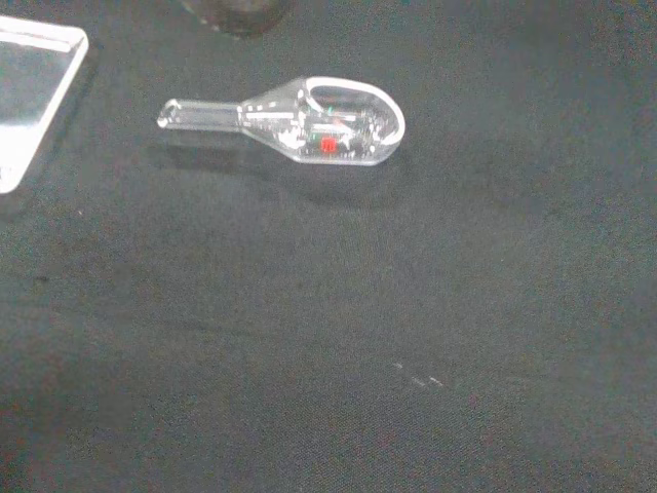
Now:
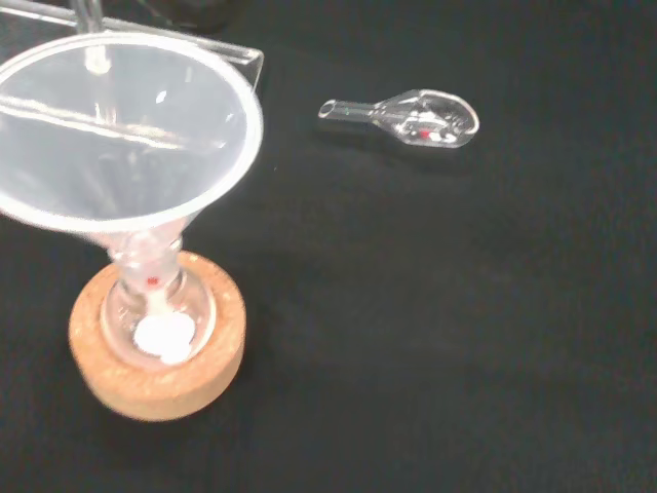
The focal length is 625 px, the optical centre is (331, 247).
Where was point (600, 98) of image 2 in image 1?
[592, 79]
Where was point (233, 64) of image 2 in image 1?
[45, 51]
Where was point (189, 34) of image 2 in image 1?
out of view
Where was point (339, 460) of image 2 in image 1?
out of view
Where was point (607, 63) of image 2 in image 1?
[603, 29]
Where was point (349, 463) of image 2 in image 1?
out of view
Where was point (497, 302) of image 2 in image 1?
[420, 421]
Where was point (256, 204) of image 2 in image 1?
[38, 272]
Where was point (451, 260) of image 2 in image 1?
[349, 350]
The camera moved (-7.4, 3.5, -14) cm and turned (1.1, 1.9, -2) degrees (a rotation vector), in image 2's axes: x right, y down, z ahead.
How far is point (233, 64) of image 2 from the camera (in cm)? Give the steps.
Same point in image 1: (45, 51)
Lens distortion: small
Without the rotation = (45, 51) rotated by (-1.1, -1.9, 2) degrees = (28, 51)
Parallax in x = 28 − 233 = -205 px
Pixels from centre = 28 − 331 = -303 px
Depth = (focal length × move right − pixels from centre × move ahead) / parallax = (625 × (-7.4) − (-303) × (-14)) / (-205) = (-4625 − 4242) / (-205) = -8867 / (-205) = 43.3 cm
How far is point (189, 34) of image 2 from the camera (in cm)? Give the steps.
Same point in image 1: out of view, so can't triangulate
Estimated depth ≈ 44.7 cm
